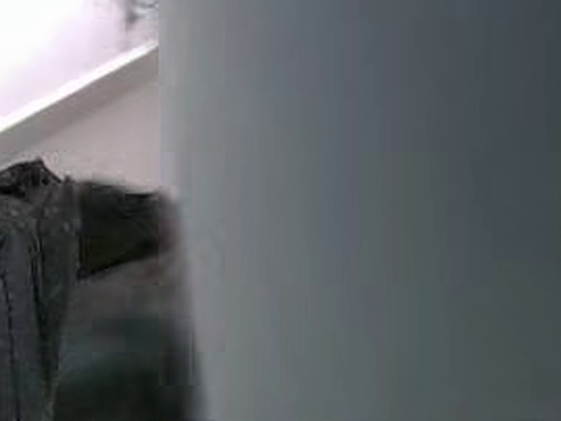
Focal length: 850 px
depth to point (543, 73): 0.045 meters
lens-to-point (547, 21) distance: 0.044 meters
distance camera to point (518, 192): 0.049 meters
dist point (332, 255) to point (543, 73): 0.017 meters
